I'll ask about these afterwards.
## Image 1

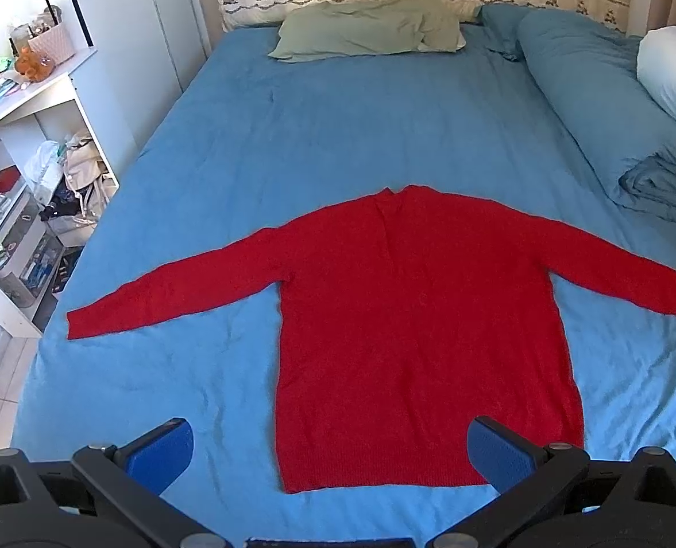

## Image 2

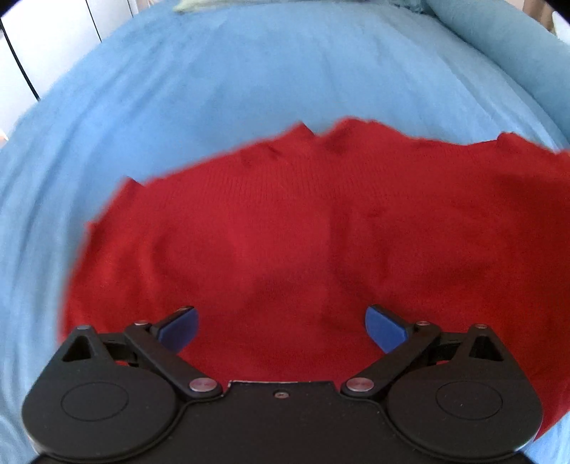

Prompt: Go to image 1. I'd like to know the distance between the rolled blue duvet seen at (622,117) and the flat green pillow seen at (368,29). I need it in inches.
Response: 35.6 inches

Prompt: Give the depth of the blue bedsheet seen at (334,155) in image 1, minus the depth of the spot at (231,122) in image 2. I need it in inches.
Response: 27.1 inches

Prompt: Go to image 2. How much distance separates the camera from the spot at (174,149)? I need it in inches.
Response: 9.1 inches

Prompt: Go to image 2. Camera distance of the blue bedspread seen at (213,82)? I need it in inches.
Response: 11.4 inches

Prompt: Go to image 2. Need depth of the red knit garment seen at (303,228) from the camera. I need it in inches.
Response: 6.9 inches

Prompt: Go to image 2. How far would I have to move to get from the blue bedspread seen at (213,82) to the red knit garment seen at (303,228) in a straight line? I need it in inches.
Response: 10.0 inches

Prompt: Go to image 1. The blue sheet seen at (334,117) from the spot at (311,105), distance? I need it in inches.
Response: 3.8 inches

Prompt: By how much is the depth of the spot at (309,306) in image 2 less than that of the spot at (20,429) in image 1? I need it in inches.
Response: 15.4 inches

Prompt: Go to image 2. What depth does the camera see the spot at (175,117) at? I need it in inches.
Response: 10.1 inches

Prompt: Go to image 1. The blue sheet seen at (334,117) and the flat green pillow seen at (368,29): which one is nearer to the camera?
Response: The blue sheet

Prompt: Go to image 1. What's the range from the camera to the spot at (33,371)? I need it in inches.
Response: 24.1 inches

